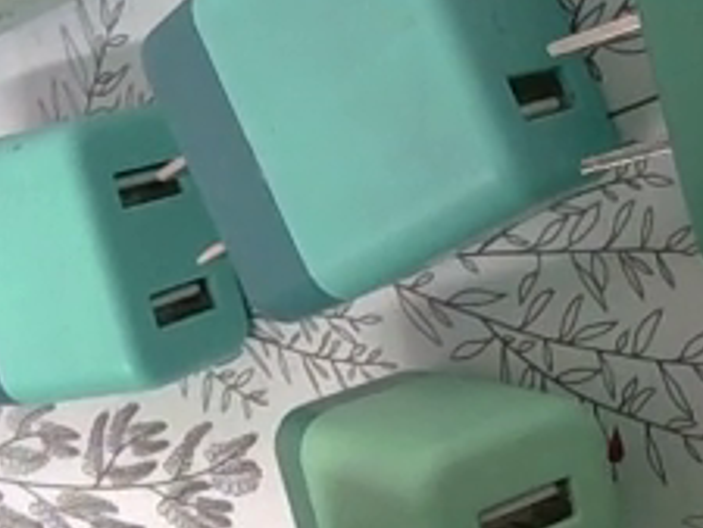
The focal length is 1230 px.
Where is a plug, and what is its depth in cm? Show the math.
Position in the image: (76, 276)
Edge pixels: (31, 131), (120, 391)
Span in pixels = sqrt((120 - 31)^2 + (391 - 131)^2) = 275 px
Real span ≈ 3.9 cm
Depth = focal length * real span / span in pixels = 1230 * 3.9 / 275 = 17.4 cm
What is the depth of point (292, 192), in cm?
14.4
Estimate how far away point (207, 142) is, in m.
0.15
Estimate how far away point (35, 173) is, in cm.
17.4
